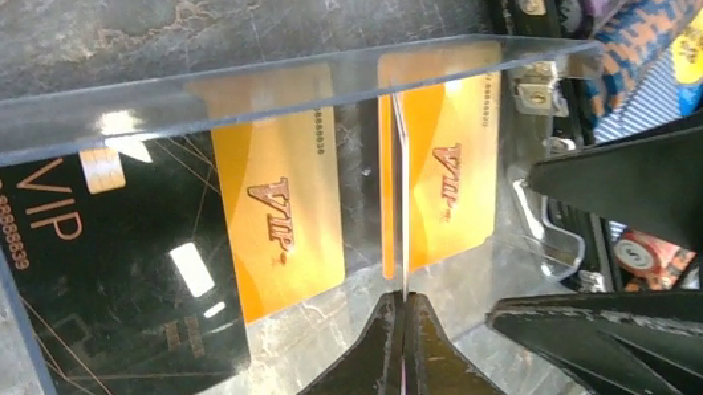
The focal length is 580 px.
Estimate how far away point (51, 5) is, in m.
0.145
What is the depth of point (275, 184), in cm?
20.0
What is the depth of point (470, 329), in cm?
31.9
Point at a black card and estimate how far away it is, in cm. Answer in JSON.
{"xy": [108, 285], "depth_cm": 14.6}
